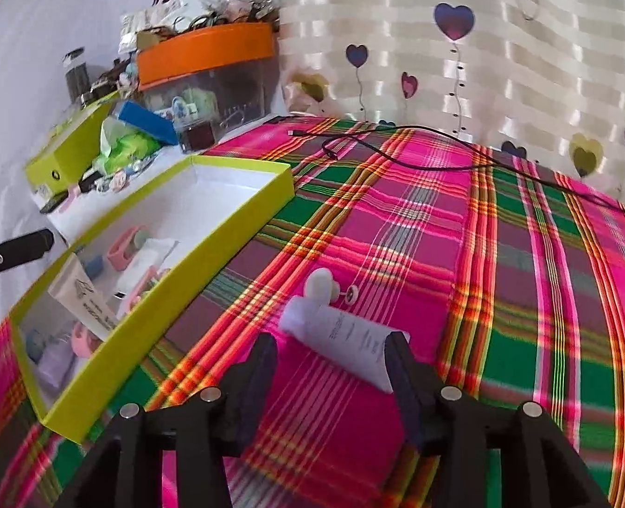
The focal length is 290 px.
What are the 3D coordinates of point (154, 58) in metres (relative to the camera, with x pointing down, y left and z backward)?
(-0.387, 0.319, -0.399)

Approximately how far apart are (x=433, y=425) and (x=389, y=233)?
0.173 m

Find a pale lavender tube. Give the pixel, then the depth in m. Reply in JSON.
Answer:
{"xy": [344, 337], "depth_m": 0.140}

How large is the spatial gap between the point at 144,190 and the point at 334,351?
0.877 feet

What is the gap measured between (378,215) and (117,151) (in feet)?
1.633

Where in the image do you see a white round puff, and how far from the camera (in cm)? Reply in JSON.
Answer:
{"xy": [319, 284], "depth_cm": 16.1}

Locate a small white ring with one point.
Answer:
(351, 294)

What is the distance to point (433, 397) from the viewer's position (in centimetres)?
7.1

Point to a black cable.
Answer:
[427,157]

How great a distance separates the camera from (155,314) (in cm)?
15.5

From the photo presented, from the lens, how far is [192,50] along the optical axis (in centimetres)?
36.0

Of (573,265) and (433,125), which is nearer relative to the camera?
(573,265)

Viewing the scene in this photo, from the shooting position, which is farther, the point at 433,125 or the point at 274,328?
the point at 433,125

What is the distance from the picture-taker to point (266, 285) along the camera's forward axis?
193 millimetres

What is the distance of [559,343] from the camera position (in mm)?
127

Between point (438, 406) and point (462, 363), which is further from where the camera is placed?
point (462, 363)

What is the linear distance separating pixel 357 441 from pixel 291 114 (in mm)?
606

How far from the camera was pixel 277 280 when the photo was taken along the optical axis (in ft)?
0.643

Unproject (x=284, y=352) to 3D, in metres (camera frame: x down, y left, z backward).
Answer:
(0.055, 0.016, -0.153)

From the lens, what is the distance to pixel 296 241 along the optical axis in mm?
226

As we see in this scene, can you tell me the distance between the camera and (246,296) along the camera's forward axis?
7.35 inches
